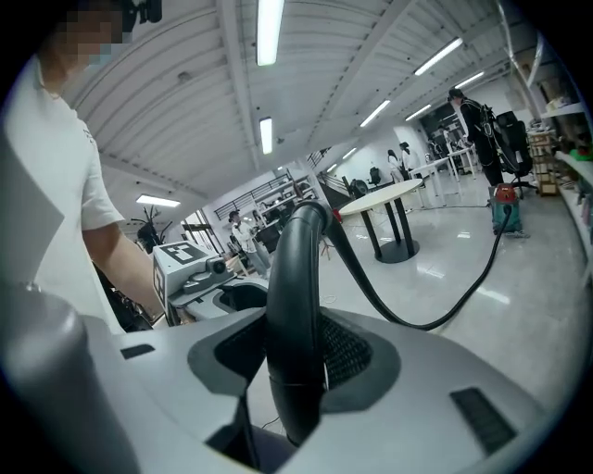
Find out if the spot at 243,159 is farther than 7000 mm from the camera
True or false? false
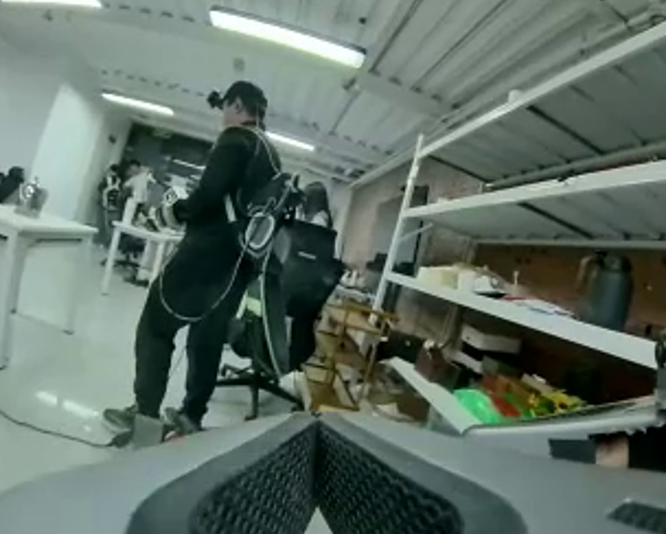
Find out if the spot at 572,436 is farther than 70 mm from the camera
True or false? true
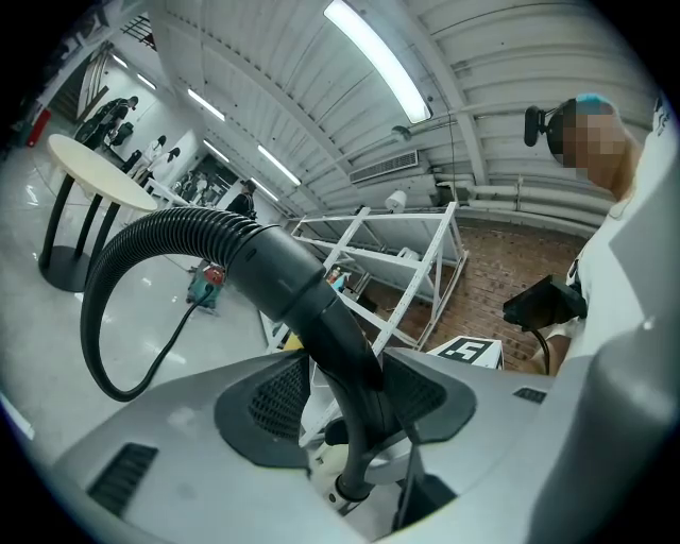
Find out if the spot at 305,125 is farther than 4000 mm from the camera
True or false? false
